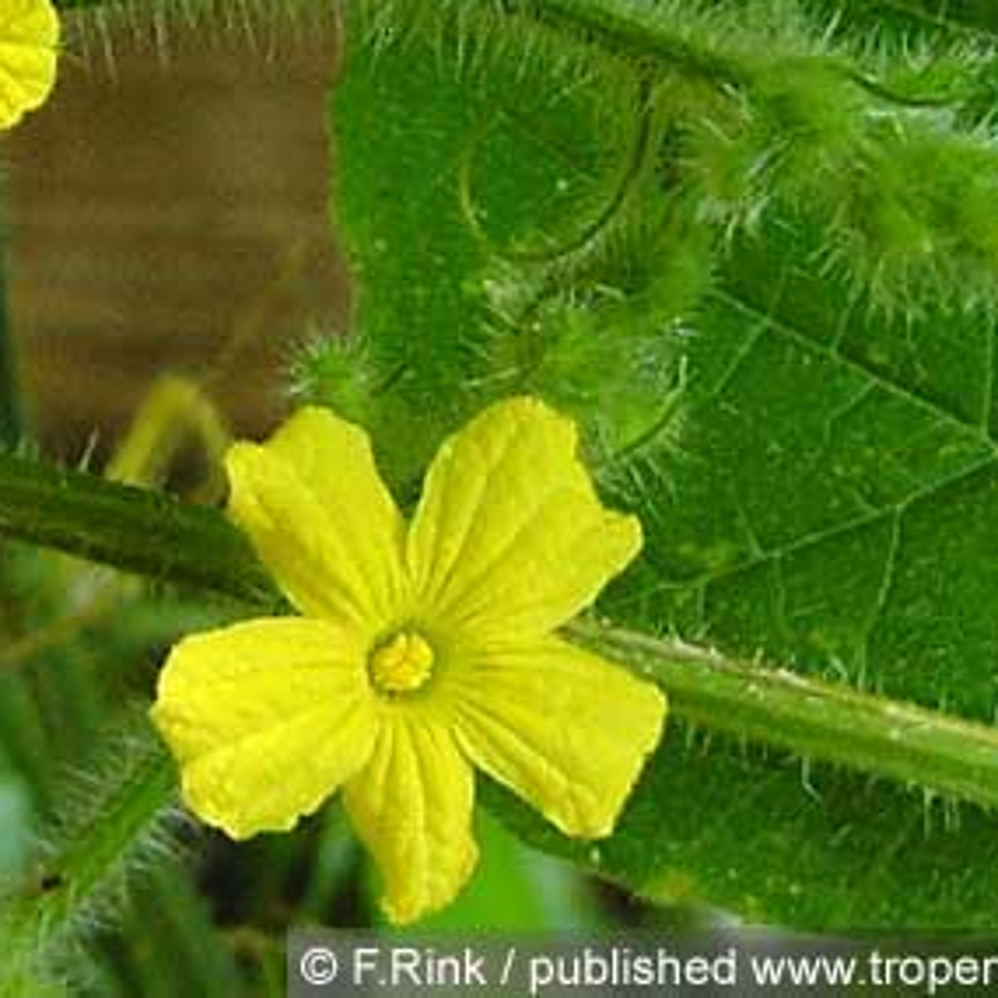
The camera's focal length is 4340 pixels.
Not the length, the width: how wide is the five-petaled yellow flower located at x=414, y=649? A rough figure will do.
3 centimeters

